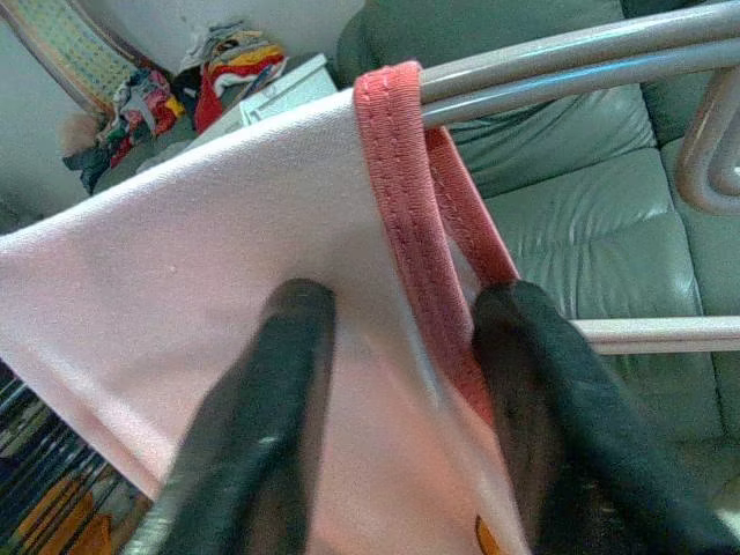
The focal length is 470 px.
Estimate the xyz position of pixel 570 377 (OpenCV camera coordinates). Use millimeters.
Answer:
(28, 14, 64)

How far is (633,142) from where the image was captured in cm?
93.0

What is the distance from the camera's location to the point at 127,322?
0.111 m

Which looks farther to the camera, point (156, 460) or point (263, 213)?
point (156, 460)

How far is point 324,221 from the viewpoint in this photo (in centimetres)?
9.0

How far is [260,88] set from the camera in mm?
1257

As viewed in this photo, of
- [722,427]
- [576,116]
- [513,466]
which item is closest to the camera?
[513,466]

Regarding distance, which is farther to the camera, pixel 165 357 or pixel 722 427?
pixel 722 427

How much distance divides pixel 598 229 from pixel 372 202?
0.787 m

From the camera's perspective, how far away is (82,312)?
11.1 cm

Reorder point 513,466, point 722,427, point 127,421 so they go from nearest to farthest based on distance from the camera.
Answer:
point 513,466, point 127,421, point 722,427

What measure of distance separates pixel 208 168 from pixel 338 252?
0.029 m

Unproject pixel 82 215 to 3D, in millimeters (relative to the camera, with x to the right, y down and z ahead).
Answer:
(-60, -12, 97)

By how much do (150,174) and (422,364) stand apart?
2.67 inches

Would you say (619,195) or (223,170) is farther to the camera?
(619,195)

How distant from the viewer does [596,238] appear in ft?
2.482

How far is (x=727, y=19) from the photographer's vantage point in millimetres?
70

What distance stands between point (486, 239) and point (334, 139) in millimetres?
37

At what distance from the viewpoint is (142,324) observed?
11.1cm

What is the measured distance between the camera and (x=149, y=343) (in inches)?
4.53

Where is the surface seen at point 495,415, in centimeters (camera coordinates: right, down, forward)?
(2.3, 2.6, 8.6)
